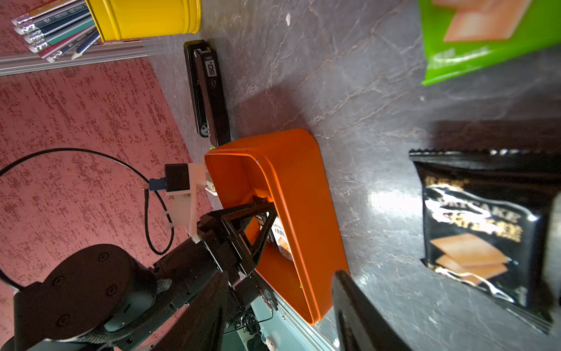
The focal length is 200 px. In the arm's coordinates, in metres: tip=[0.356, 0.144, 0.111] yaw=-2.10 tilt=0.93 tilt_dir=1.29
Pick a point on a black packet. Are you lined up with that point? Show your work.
Black packet: pixel (489, 193)
Where the gripper would land, going straight down: (388, 192)
Error right in the picture ≈ 0.041 m
Error up in the picture ≈ 0.039 m
Picture right, in the arm's axes = (cos(yaw), sin(yaw)) = (cos(-2.10), sin(-2.10)) = (-0.505, -0.863)
Picture up, in the arm's axes = (-sin(yaw), cos(yaw)) = (0.863, -0.505)
Move = error right × picture right + error up × picture up = 0.041 × (-0.505, -0.863) + 0.039 × (0.863, -0.505) = (0.013, -0.055) m
Target = tip + move = (0.356, 0.144) + (0.013, -0.055) = (0.369, 0.089) m
Distance to move = √(0.013² + (-0.055)²) = 0.057 m
Lined up (within 0.02 m)? 0.057 ≥ 0.02, so no
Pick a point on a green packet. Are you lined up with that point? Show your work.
Green packet: pixel (478, 33)
Where the gripper would land, going straight down: (388, 192)
Error right in the picture ≈ 0.011 m
Error up in the picture ≈ 0.092 m
Picture right, in the arm's axes = (cos(yaw), sin(yaw)) = (cos(-2.10), sin(-2.10)) = (-0.505, -0.863)
Picture up, in the arm's axes = (-sin(yaw), cos(yaw)) = (0.863, -0.505)
Move = error right × picture right + error up × picture up = 0.011 × (-0.505, -0.863) + 0.092 × (0.863, -0.505) = (0.074, -0.056) m
Target = tip + move = (0.356, 0.144) + (0.074, -0.056) = (0.430, 0.088) m
Distance to move = √(0.074² + (-0.056)²) = 0.093 m
Lined up (within 0.02 m)? 0.093 ≥ 0.02, so no
